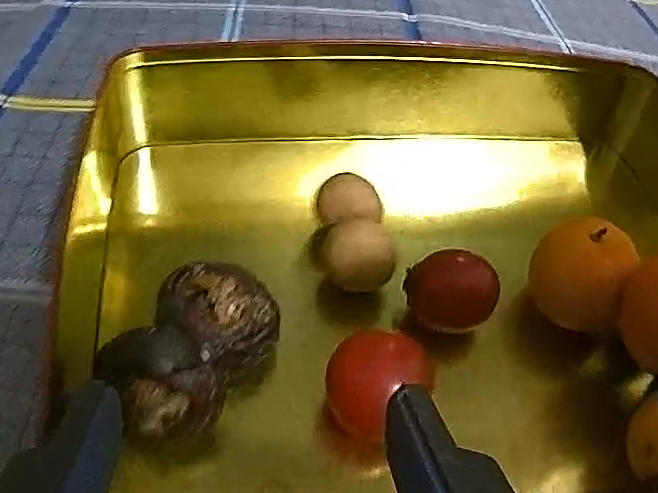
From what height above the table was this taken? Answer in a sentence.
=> It's 0.166 metres up.
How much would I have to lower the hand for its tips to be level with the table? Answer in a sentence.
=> The drop is 0.047 metres.
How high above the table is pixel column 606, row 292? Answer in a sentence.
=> It's 0.026 metres up.
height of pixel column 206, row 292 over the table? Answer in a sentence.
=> Its height is 0.028 metres.
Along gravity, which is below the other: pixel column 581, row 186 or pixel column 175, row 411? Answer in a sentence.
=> Pixel column 581, row 186 is lower.
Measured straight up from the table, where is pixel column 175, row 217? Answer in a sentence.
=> Its height is 0.000 metres.
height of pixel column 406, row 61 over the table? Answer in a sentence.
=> It's 0.042 metres up.
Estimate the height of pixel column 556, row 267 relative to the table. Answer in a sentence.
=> It's 0.027 metres up.
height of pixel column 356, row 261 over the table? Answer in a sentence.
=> Its height is 0.016 metres.
